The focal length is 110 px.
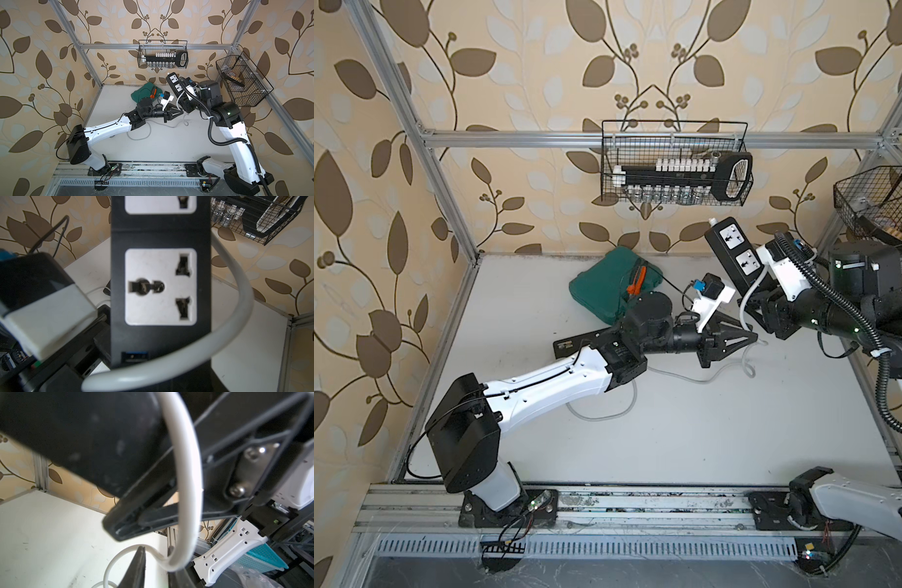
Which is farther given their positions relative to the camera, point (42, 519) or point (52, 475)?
point (52, 475)

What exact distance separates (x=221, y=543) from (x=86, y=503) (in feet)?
2.235

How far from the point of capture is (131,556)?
0.445 metres

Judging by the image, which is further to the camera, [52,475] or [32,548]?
[52,475]

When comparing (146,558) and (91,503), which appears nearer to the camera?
(146,558)

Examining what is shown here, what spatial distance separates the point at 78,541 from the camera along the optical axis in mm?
417

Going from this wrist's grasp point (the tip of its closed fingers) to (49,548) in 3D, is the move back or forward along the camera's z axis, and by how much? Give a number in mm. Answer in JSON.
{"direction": "forward", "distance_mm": 271}

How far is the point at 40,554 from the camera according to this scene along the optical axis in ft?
1.131

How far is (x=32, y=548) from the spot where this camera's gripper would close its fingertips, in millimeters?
487

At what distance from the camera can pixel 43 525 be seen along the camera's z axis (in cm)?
41.7

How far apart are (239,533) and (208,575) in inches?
5.11

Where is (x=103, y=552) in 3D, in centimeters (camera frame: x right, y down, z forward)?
(-20.4, 22.5, 41.7)

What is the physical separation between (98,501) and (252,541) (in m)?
0.678

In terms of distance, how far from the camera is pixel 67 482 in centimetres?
59.9

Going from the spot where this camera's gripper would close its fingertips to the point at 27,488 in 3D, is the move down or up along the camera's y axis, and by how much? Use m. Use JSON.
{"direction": "up", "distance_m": 0.053}

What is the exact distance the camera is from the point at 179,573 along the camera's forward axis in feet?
0.207

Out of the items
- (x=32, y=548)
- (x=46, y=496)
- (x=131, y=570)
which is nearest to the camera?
(x=131, y=570)

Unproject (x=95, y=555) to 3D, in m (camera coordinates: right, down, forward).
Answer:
(-0.222, 0.224, 0.401)

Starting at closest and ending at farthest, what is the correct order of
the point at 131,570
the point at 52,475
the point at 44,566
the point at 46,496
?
the point at 131,570 → the point at 44,566 → the point at 46,496 → the point at 52,475

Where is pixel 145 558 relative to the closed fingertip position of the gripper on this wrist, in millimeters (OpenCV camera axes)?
(-9, 2, -5)

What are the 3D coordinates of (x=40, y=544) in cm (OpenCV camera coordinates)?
(-38.8, 17.3, 36.4)

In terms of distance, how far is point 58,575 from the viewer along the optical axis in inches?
12.60

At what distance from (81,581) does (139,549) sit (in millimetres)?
385

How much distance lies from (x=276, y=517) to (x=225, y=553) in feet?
0.445

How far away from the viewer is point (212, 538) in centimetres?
67.1

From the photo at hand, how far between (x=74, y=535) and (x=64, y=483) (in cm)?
31.7

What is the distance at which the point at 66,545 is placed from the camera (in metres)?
0.391
